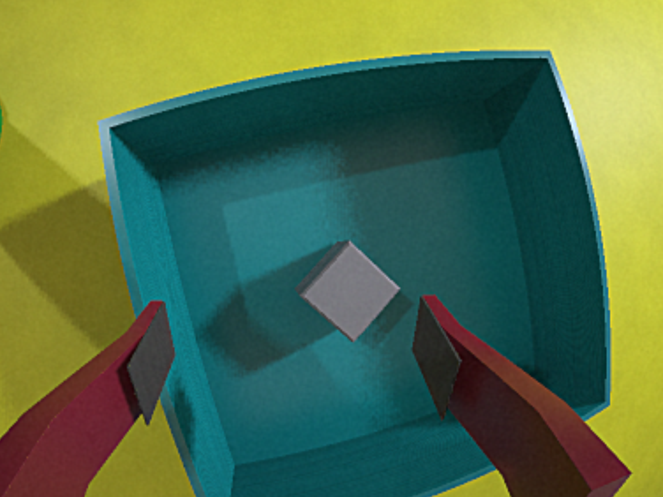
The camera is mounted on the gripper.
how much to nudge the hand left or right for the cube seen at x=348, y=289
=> right 3.0 cm
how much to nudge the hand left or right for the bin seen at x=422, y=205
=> right 8.6 cm
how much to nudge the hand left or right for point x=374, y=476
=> right 4.8 cm
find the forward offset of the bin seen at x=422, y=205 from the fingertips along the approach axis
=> 12.4 cm
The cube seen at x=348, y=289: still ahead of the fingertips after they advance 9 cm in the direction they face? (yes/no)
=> no
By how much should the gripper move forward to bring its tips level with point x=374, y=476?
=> 1.5 cm
